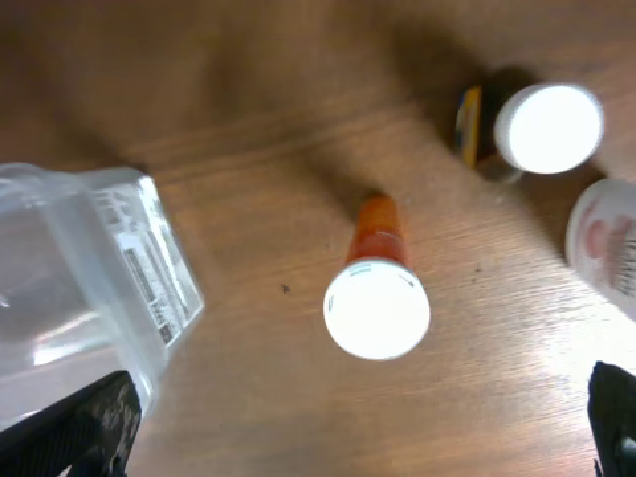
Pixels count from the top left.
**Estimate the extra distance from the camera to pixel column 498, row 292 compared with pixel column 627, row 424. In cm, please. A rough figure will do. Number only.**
20

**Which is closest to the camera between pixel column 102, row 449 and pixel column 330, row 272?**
pixel column 102, row 449

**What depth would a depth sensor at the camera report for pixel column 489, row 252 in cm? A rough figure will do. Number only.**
26

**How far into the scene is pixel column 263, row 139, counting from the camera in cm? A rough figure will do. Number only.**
27

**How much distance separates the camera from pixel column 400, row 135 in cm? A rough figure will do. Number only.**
25

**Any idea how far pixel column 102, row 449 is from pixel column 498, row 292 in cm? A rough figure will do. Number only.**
25

